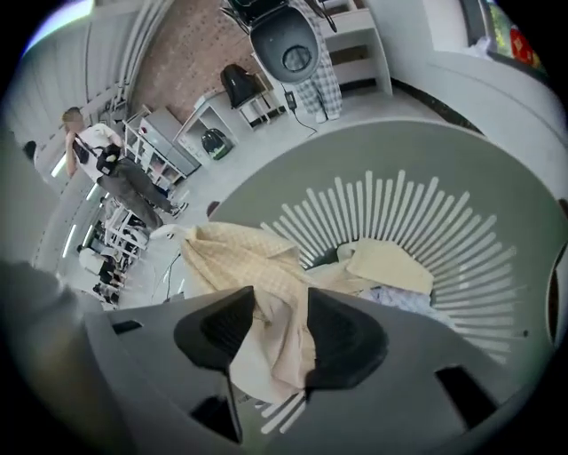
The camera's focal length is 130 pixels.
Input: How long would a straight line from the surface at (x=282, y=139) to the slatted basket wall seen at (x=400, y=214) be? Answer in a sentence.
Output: The estimated distance from the slatted basket wall seen at (x=400, y=214) to the surface at (x=282, y=139) is 104.3 centimetres.
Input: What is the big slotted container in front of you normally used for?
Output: It is normally used for holding laundry or other loose items.
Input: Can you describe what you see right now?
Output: My black-tipped gripper is at a pale yellow checked cloth over a grey-green slatted basket holding other fabric, with people and shelves in a bright room behind.
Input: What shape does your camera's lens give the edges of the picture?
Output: Rounded, with dark corners
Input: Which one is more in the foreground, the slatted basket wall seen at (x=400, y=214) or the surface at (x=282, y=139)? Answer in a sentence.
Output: The nearer to the camera, of the slatted basket wall seen at (x=400, y=214) and the surface at (x=282, y=139), is the slatted basket wall seen at (x=400, y=214).
